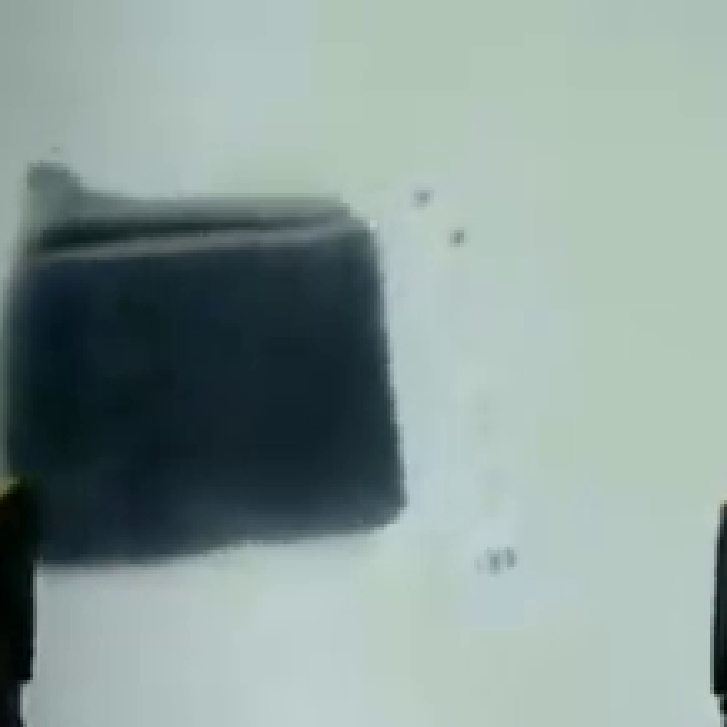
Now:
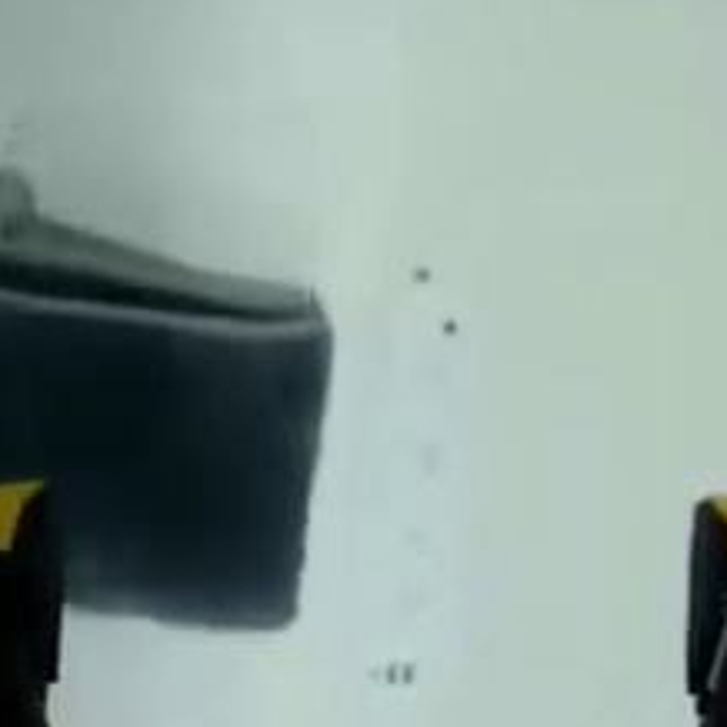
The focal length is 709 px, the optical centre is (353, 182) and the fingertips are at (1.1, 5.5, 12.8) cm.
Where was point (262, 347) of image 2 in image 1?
[324, 246]
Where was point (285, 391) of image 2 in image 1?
[352, 286]
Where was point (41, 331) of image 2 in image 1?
[118, 272]
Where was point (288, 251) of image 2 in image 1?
[309, 188]
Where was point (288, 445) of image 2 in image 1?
[370, 324]
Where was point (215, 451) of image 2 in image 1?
[303, 354]
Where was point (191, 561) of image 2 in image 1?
[299, 464]
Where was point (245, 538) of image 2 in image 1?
[346, 431]
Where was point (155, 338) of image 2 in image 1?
[235, 250]
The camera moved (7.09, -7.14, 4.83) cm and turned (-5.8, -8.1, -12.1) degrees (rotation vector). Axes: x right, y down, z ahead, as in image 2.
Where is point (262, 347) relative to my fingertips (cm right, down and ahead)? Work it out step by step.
Match in image 1: (324, 246)
Lens distortion: small
With the camera's turn undone = (324, 246) rotated by (5.8, 8.1, 12.1) degrees = (419, 178)
Shift in y = 178 - 347 = -169 px
Pixels from centre = 178 - 182 = -4 px
Depth = (focal length × move down - pixels from centre × move ahead) / shift = (709 × (-7.14) - (-4) × 4.83) / (-169) = (-5062.26 - (-19.32)) / (-169) = -5042.94 / (-169) = 29.8 cm
Right of the camera ≈ -3.9 cm
Down from the camera ≈ 7.1 cm
Offset = (right, down, depth) - fingertips = (-3.9, 7.1, 29.8) - (1.1, 5.5, 12.8) = (-5.0, 1.6, 17.0) cm
Between the fingers? no
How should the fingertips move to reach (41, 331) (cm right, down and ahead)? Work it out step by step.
Match in image 1: (118, 272)
Lens distortion: too large to triangulate
Depth ≈ 28.5 cm
Right of the camera ≈ -13.7 cm
Down from the camera ≈ 6.6 cm
Offset = (right, down, depth) - fingertips = (-13.7, 6.6, 28.5) - (1.1, 5.5, 12.8) = (-14.8, 1.1, 15.7) cm
Between the fingers? no
